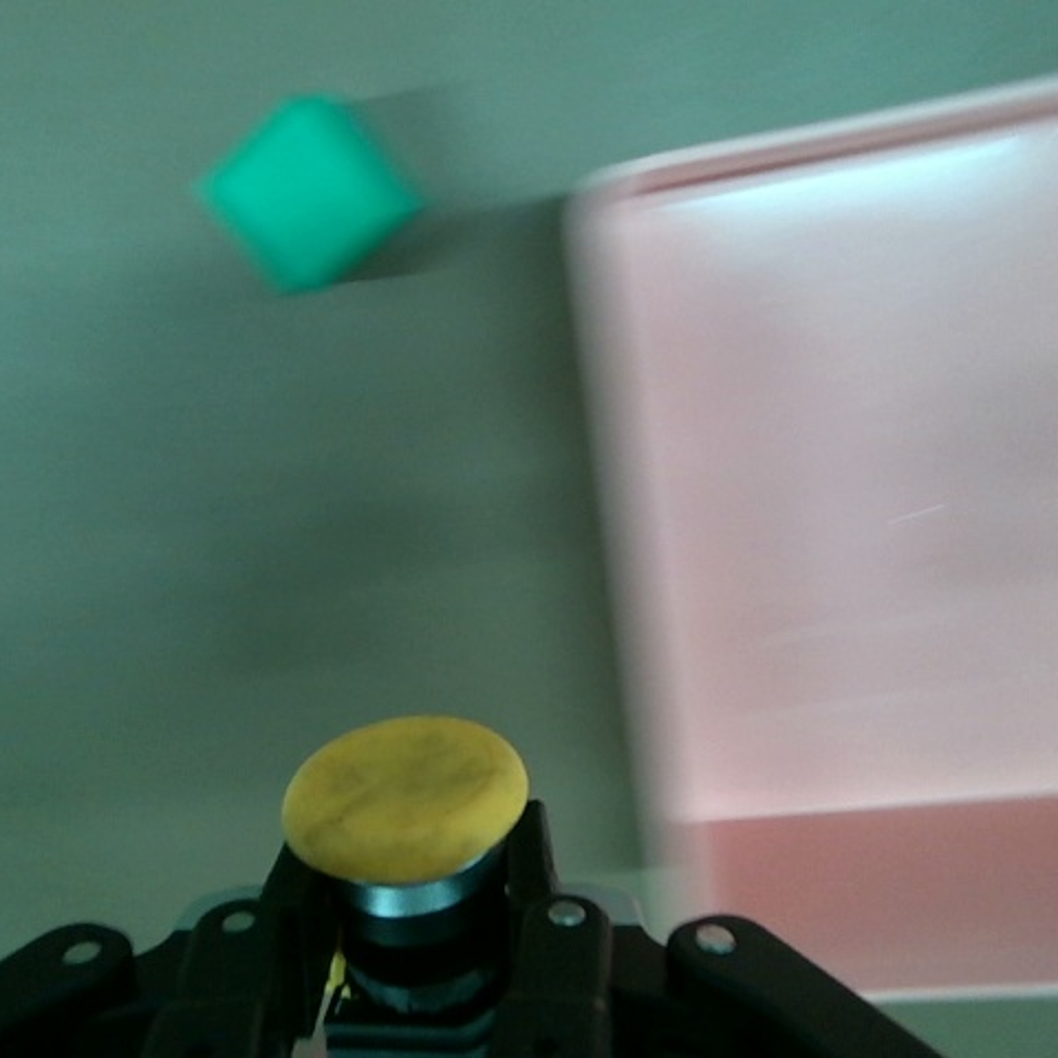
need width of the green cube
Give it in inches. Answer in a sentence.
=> The span of the green cube from edge to edge is 2 inches.
